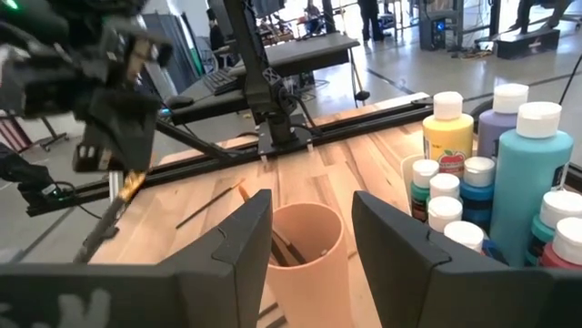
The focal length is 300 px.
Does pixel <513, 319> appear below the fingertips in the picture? Yes
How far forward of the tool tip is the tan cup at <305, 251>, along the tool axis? 0.139 metres
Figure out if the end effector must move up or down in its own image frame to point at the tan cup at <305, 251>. Down
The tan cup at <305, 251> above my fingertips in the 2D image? No
